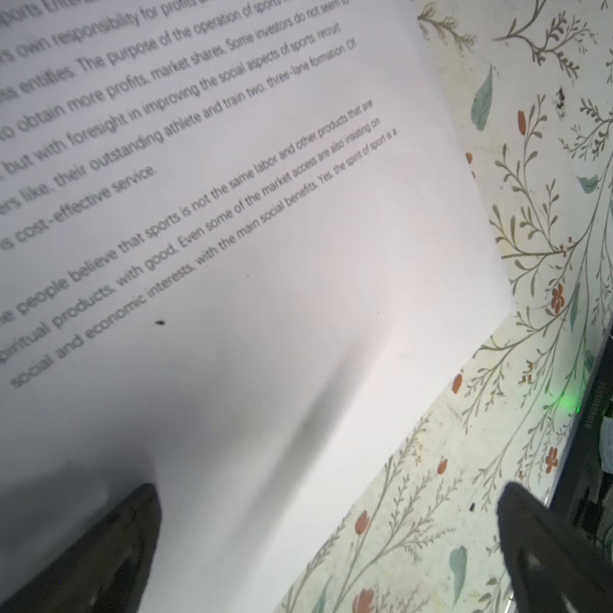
For the fingers to line up with the paper @ x=171, y=271, the hand should shift 4.3 centimetres left.
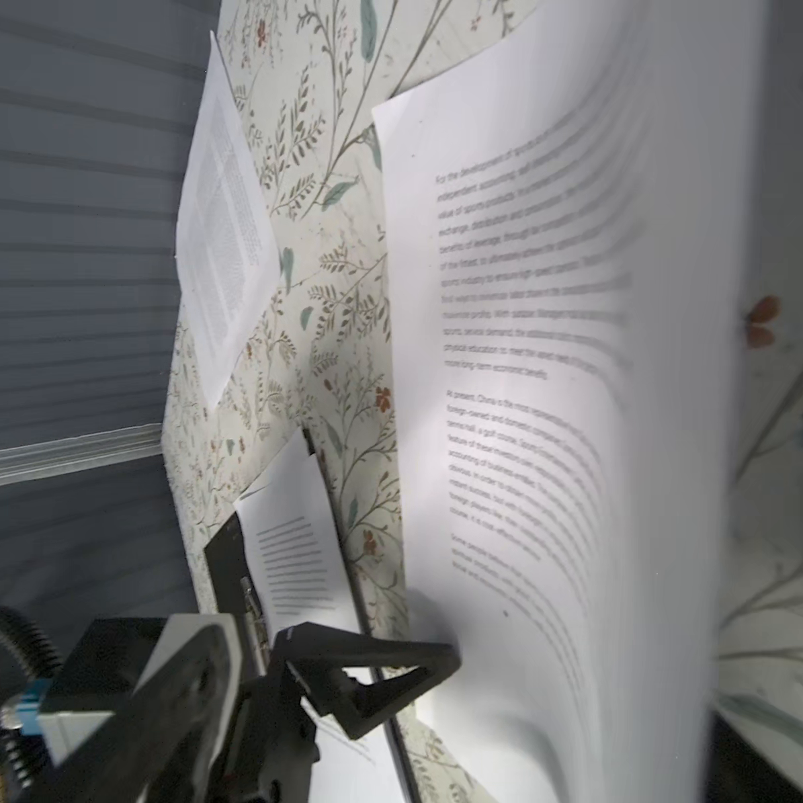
For the fingers to line up with the sheet @ x=567, y=155, the hand should shift 4.9 centimetres right.
